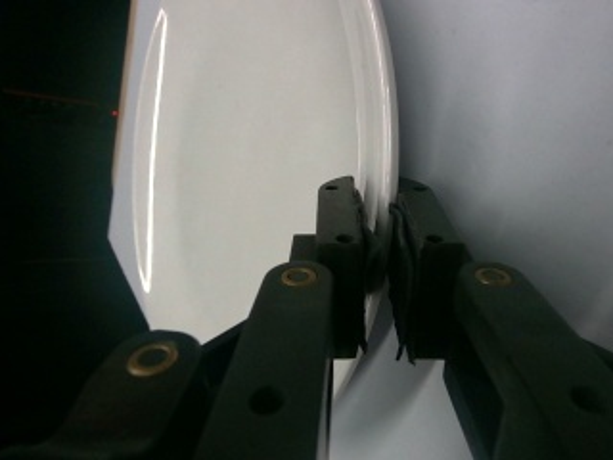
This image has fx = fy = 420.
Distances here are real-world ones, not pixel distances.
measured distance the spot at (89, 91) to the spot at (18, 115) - 0.27 m
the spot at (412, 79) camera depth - 0.10 m
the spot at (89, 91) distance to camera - 1.55 m
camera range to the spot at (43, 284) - 1.38 m
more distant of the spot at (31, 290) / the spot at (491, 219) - the spot at (31, 290)
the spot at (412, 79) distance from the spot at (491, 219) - 0.04 m
